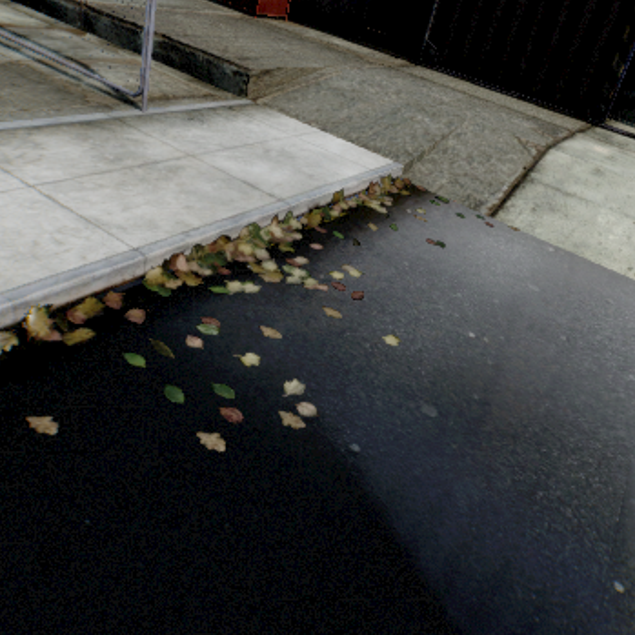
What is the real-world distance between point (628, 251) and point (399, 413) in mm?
4832

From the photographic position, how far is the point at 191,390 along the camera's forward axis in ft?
13.0

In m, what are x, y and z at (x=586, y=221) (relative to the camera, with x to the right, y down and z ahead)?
(3.71, -1.32, 7.55)

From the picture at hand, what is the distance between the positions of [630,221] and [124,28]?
358 inches

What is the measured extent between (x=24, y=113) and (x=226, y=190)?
2655 mm

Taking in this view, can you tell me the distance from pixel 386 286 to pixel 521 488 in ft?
7.53

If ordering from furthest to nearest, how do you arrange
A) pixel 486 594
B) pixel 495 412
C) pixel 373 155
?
pixel 373 155, pixel 495 412, pixel 486 594

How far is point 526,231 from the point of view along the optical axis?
7.39m

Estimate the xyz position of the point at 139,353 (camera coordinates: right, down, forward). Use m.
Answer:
(-1.16, 0.20, 4.15)

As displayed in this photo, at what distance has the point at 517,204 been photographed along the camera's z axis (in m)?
7.77

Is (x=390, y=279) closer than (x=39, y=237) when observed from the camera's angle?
No

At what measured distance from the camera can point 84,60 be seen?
909cm

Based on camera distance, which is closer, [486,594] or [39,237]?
[486,594]

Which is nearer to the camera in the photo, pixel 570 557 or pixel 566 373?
pixel 570 557

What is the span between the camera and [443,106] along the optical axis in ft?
31.9

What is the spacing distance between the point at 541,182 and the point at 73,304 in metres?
6.52

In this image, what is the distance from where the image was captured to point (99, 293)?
15.1ft

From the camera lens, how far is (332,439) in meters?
3.83

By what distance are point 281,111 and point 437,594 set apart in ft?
24.8

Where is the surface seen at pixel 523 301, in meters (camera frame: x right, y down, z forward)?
(2.11, -0.18, 5.80)

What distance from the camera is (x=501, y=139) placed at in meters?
8.91

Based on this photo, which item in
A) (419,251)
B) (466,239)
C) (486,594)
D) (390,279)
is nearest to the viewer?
(486,594)

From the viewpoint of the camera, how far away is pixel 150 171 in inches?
240
